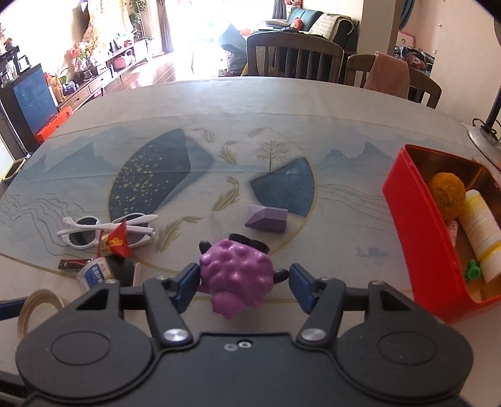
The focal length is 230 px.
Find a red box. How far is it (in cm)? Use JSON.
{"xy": [403, 219], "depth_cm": 19.7}
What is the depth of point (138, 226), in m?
0.20
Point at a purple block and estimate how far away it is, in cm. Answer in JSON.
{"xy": [265, 218], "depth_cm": 20.3}
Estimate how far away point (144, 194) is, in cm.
24.5
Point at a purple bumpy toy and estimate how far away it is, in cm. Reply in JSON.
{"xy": [238, 272], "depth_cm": 12.2}
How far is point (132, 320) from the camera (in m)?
0.16
